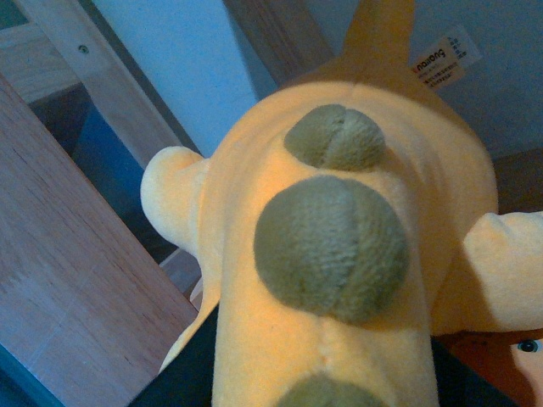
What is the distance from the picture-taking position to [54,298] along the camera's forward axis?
0.147 metres

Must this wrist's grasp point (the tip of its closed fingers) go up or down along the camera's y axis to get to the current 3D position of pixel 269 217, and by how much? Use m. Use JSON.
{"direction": "up", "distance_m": 0.021}

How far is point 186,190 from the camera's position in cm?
14.0

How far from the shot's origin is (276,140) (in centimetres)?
7.3

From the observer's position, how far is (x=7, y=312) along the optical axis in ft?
0.450

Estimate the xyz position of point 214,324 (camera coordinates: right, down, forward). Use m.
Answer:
(-0.013, 0.026, 0.074)

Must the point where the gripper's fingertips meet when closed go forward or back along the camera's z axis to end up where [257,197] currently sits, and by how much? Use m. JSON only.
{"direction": "back", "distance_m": 0.033}

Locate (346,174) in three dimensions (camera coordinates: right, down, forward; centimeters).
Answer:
(1.4, -0.6, 6.4)

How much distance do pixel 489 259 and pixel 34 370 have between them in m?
0.176

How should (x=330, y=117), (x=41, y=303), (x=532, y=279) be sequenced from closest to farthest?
(x=330, y=117)
(x=532, y=279)
(x=41, y=303)

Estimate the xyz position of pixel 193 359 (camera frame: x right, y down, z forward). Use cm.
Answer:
(-1.5, 2.9, 6.5)

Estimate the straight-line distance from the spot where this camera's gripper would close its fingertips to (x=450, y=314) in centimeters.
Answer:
5.2

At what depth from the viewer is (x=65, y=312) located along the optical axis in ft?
0.485

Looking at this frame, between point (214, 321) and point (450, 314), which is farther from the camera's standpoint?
point (450, 314)

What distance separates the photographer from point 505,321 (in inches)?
4.17

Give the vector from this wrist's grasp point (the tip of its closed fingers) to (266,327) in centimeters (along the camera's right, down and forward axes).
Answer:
(-0.9, -0.3, -4.5)

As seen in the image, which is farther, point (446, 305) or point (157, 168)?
point (157, 168)

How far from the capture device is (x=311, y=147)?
6.5 cm

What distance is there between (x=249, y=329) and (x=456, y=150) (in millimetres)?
92

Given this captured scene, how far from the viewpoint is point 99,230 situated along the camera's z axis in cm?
16.2

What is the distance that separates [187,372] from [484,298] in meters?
0.093

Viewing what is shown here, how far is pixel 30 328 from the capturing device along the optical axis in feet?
0.460

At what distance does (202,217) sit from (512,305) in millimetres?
105

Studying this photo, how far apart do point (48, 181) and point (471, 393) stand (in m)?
0.173

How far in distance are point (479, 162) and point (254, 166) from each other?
3.38 inches

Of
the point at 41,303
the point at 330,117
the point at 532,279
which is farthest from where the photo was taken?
the point at 41,303

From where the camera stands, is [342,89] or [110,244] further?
[110,244]
